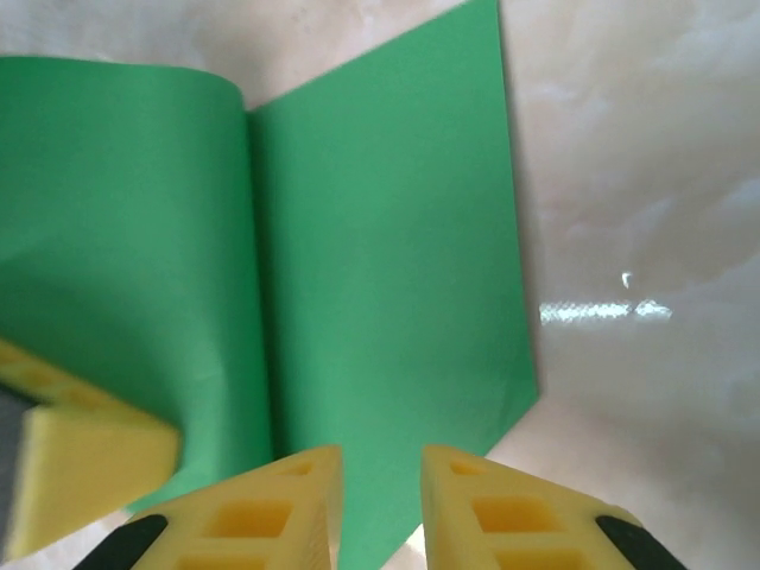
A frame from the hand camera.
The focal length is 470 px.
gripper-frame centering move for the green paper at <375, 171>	0.1 in left / 1.8 in up
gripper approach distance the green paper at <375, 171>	2.6 in
